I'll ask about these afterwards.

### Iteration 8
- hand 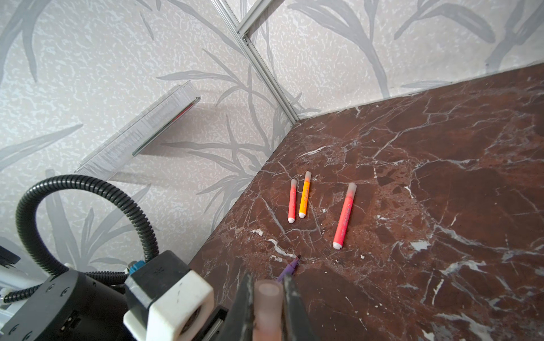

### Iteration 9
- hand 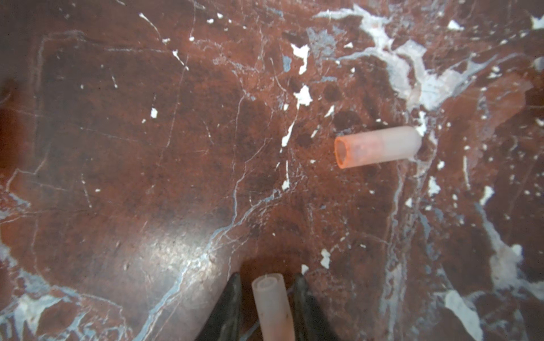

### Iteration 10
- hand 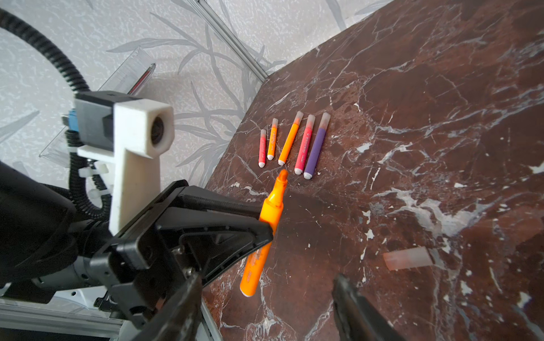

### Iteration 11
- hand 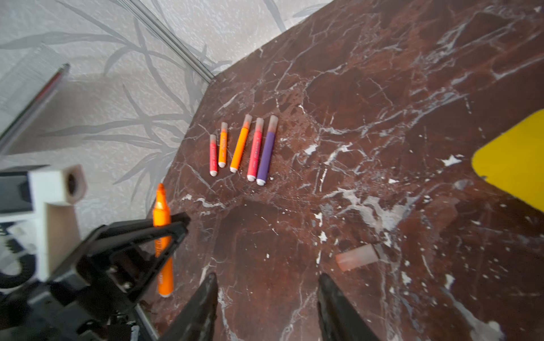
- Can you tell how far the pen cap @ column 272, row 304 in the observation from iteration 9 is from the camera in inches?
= 3.5
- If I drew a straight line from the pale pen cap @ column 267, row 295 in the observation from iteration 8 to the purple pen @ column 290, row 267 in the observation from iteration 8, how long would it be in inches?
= 12.3
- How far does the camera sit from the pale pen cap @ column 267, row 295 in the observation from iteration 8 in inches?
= 3.0
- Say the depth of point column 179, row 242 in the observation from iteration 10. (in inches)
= 5.2
